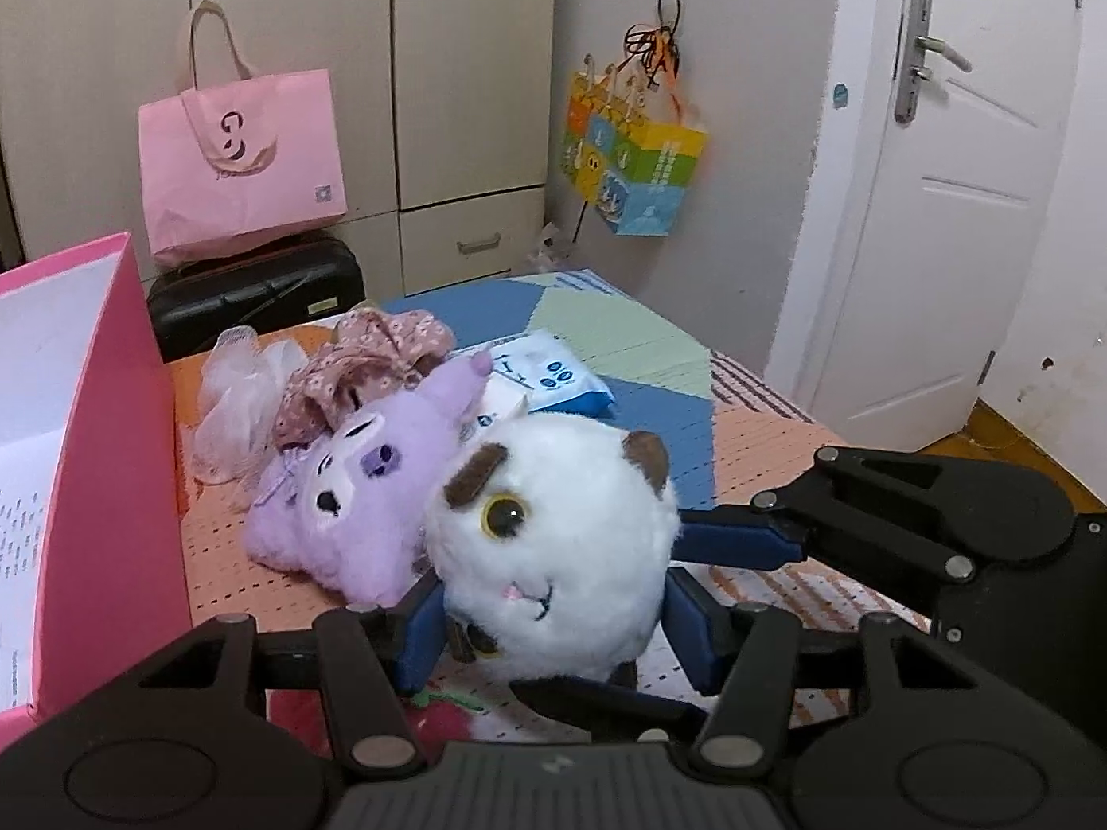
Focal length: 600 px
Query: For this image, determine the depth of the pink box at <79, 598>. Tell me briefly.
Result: Approximately 9.8 cm.
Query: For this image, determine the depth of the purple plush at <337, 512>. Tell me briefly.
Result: Approximately 18.1 cm.
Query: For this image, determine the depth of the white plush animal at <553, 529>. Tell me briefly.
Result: Approximately 12.6 cm.
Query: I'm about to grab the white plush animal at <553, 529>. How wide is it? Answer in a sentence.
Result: My estimate is 5.7 cm.
